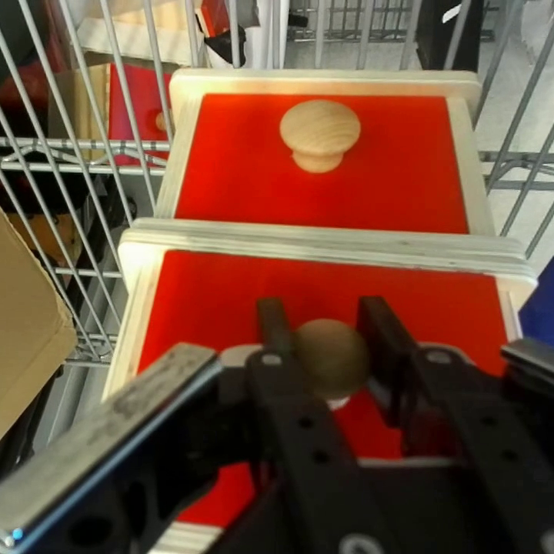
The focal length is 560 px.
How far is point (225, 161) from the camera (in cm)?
25.2
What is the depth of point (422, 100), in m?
0.259
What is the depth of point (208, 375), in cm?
12.7
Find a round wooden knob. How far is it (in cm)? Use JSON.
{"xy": [318, 125], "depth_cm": 23.7}
